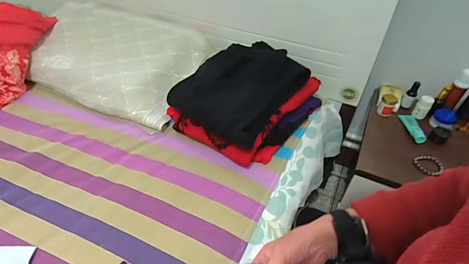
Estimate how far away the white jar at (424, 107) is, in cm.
86.4
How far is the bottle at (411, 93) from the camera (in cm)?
88.8
